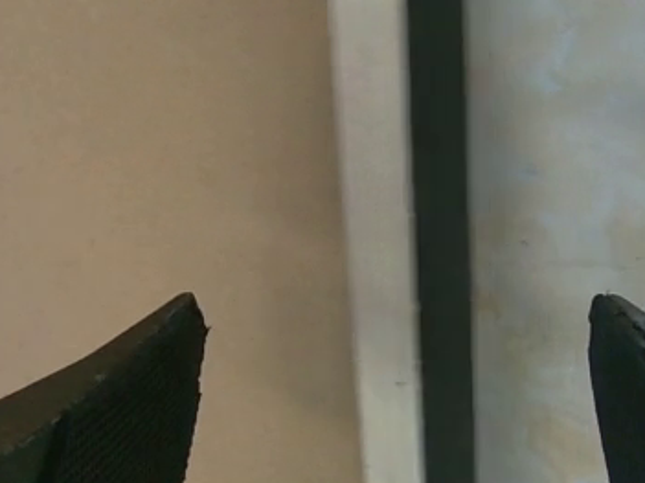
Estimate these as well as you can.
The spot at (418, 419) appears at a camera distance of 22cm.
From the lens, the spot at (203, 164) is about 25cm away.
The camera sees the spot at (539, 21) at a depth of 19cm.
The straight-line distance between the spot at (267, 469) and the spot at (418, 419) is 8cm.
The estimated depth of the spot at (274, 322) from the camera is 25cm.
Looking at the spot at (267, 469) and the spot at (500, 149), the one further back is the spot at (267, 469).
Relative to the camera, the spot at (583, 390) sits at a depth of 21cm.
